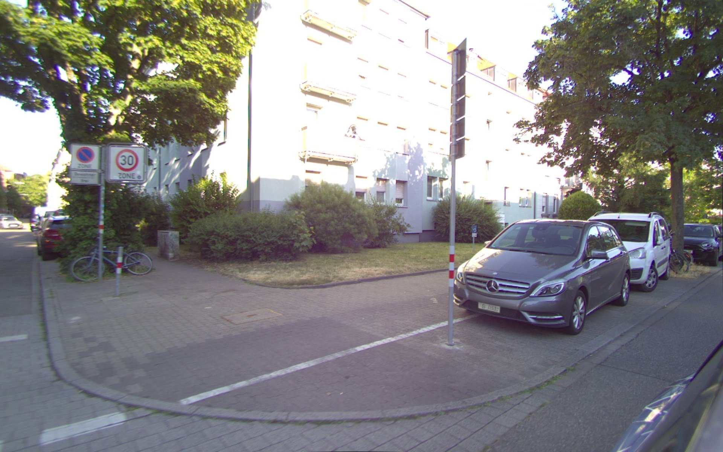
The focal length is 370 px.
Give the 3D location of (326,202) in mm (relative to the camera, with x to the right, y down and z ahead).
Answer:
(-1043, -644, 12971)

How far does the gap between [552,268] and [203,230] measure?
983 centimetres

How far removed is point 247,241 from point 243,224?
0.48 m

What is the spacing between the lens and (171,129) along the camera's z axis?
12.2 m

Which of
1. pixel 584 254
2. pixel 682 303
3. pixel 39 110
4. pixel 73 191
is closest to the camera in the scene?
pixel 584 254

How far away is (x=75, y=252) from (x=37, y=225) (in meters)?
7.12

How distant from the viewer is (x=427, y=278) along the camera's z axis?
9286mm

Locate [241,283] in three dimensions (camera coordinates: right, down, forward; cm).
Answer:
(-252, 130, 821)

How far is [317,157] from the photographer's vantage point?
1615cm

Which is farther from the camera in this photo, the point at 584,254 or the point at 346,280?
the point at 346,280

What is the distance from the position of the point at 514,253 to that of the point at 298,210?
28.8 feet

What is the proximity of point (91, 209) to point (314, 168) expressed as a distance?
8377 millimetres

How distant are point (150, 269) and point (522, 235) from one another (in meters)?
9.26

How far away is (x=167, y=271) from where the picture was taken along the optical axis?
990 centimetres

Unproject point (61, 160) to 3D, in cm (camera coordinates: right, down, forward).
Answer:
(-760, -151, 964)

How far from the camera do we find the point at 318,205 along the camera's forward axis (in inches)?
502

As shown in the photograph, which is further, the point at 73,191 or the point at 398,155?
the point at 398,155

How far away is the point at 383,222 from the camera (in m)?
15.7

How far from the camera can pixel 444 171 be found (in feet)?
74.2

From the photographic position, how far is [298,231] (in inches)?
451

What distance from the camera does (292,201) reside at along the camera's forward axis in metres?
13.9

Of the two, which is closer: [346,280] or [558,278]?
[558,278]

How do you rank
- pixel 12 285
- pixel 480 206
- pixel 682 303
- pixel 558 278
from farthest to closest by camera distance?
pixel 480 206
pixel 12 285
pixel 682 303
pixel 558 278
